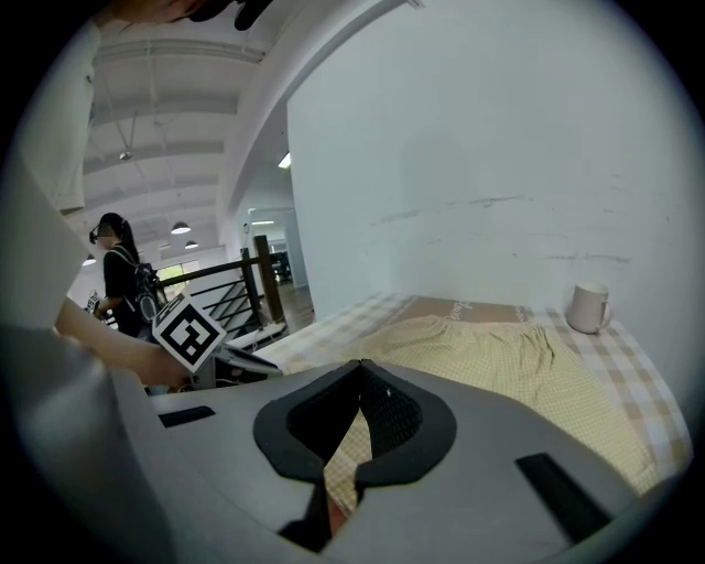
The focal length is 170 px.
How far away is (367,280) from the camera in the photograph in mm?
712

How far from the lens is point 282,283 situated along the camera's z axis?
502.9 centimetres

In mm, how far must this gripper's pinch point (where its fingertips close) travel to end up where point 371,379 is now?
23

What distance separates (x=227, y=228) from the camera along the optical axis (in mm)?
3555

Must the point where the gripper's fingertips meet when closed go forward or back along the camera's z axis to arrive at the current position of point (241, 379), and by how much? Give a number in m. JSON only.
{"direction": "forward", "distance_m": 0.077}

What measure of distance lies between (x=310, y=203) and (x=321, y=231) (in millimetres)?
188

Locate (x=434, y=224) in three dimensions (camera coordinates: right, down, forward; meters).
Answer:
(0.231, -0.172, 0.466)

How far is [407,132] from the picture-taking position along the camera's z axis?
1.395 feet

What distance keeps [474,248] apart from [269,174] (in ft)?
14.048

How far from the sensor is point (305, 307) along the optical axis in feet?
10.312

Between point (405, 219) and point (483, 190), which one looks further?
point (405, 219)

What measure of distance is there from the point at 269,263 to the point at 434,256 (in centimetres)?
196.6

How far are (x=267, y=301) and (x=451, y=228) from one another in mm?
2147

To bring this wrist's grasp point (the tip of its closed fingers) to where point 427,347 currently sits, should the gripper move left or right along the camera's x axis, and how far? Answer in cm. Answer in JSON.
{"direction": "right", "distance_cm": 14.1}

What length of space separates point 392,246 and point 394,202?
15.4cm

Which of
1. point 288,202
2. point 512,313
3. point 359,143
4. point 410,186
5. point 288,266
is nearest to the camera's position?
point 512,313

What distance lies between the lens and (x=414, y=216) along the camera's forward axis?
502 mm

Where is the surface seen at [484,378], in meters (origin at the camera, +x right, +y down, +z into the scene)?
(0.185, 0.144, 0.189)

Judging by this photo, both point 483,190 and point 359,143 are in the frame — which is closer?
point 483,190

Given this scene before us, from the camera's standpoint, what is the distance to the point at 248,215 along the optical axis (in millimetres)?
3621

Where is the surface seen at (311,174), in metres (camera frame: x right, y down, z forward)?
(-0.256, -0.577, 0.798)

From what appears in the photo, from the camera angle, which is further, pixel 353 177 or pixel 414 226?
pixel 353 177

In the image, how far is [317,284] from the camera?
1.001 meters

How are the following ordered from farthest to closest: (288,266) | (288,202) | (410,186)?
(288,266) > (288,202) > (410,186)

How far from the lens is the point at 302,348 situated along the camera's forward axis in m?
0.358

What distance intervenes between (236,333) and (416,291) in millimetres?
2936

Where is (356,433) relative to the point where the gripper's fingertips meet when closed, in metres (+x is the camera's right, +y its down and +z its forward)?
(0.005, 0.128, 0.050)
